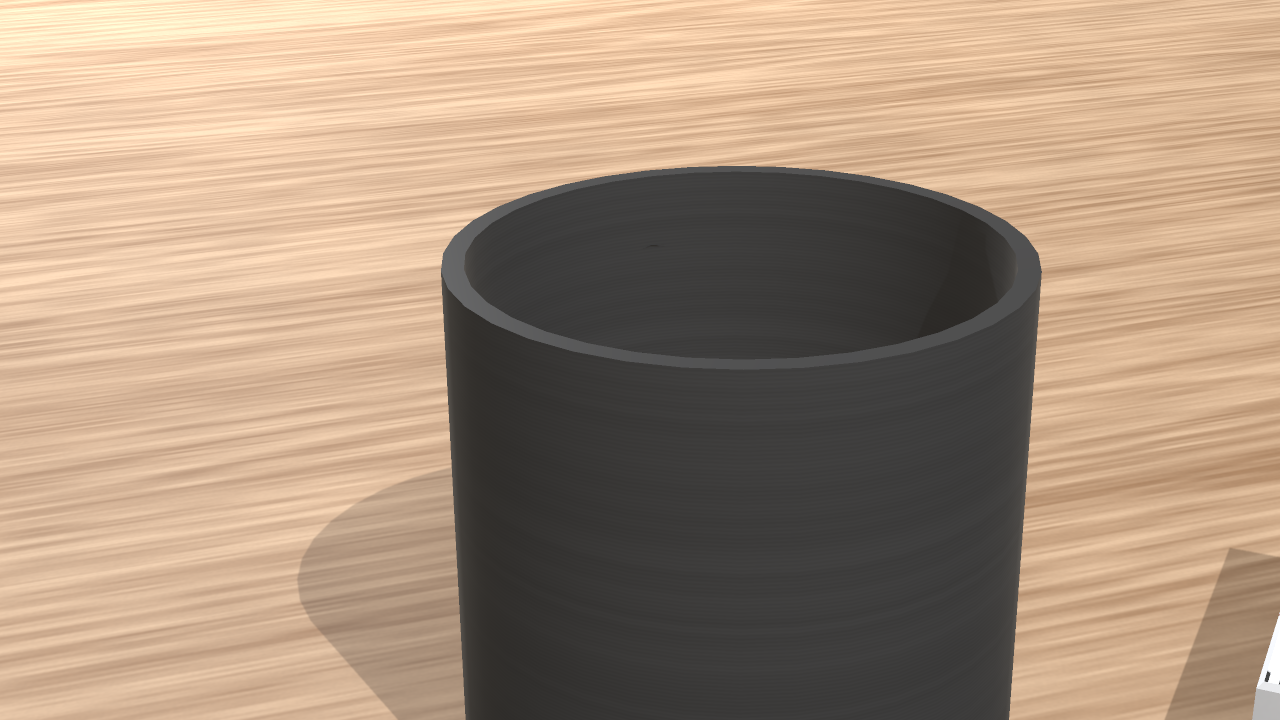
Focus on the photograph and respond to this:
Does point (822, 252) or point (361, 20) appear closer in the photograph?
point (822, 252)

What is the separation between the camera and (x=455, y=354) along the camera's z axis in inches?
9.78

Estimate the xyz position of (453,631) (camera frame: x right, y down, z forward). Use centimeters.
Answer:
(-3.1, 4.5, 32.0)

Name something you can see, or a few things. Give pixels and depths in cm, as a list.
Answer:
- mug [737,469]: 22.6 cm

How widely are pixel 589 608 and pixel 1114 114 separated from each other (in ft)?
1.346

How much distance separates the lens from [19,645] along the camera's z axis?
1.040ft

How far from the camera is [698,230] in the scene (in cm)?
29.5

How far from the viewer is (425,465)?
1.239ft

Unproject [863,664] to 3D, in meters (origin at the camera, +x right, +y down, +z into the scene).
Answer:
(0.028, 0.038, 0.239)

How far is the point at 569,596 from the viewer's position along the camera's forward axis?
24.1cm

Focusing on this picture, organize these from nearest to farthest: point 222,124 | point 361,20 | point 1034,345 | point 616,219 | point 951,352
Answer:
point 951,352 < point 1034,345 < point 616,219 < point 222,124 < point 361,20

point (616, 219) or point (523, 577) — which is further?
point (616, 219)

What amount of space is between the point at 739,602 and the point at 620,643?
17 millimetres

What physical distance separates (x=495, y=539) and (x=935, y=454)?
58mm

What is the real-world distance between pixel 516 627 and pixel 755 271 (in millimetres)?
76

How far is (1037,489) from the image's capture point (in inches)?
14.37

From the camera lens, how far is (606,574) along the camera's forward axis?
23.6 centimetres

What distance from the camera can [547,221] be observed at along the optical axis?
0.282 m
